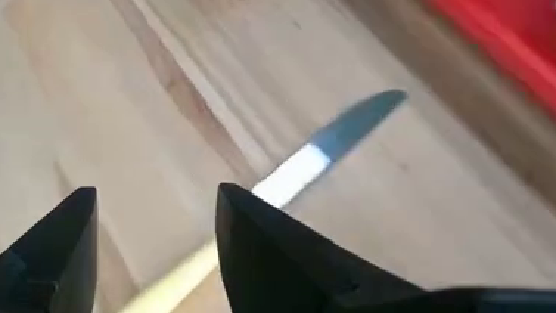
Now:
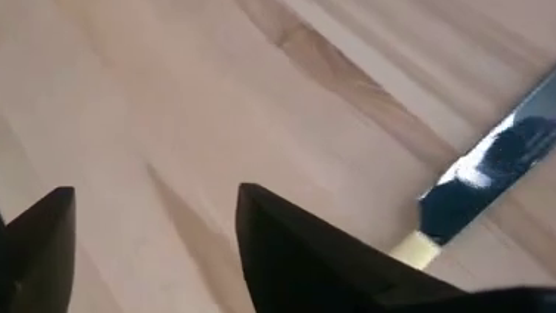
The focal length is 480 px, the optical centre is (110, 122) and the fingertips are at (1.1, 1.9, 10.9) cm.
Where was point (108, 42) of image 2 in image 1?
[44, 62]
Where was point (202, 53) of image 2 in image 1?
[113, 85]
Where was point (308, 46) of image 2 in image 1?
[186, 93]
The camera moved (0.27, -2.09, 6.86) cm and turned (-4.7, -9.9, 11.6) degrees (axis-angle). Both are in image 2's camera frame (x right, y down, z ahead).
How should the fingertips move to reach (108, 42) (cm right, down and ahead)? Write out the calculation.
Same point in image 1: (44, 62)
Lens distortion: small
Without the rotation = (44, 62) rotated by (4.7, 9.9, -11.6) degrees = (112, 29)
Parallax in y = 29 − 42 = -13 px
Pixels from centre = 29 − 122 = -93 px
Depth = (focal length × move down − pixels from centre × move ahead) ÷ parallax = (480 × (-2.09) − (-93) × 6.86) ÷ (-13) = (-1003.2 − (-637.98)) ÷ (-13) = -365.22 ÷ (-13) = 28.1 cm
Right of the camera = (x − centre x) × depth ÷ focal length = (108 − 110) × 28.1 ÷ 480 = -0.1 cm
Down from the camera = (y − centre y) × depth ÷ focal length = (42 − 122) × 28.1 ÷ 480 = -4.7 cm
From the fingertips = (right, down, depth) − fingertips = (-0.1, -4.7, 28.1) − (1.1, 1.9, 10.9) = (-1.2, -6.6, 17.2) cm
Would the fingertips close on that exact spot? no
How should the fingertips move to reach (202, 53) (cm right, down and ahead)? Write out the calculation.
Same point in image 1: (113, 85)
Lens distortion: small
Without the rotation = (113, 85) rotated by (4.7, 9.9, -11.6) degrees = (185, 36)
Parallax in x = 185 − 202 = -17 px
Pixels from centre = 185 − 110 = 75 px
Depth = (focal length × move right − pixels from centre × move ahead) ÷ parallax = (480 × 0.27 − 75 × 6.86) ÷ (-17) = (129.6 − 514.5) ÷ (-17) = -384.9 ÷ (-17) = 22.6 cm
Right of the camera = (x − centre x) × depth ÷ focal length = (202 − 110) × 22.6 ÷ 480 = 4.3 cm
Down from the camera = (y − centre y) × depth ÷ focal length = (53 − 122) × 22.6 ÷ 480 = -3.2 cm
From the fingertips = (right, down, depth) − fingertips = (4.3, -3.2, 22.6) − (1.1, 1.9, 10.9) = (3.2, -5.1, 11.7) cm
Would the fingertips close on that exact spot? no
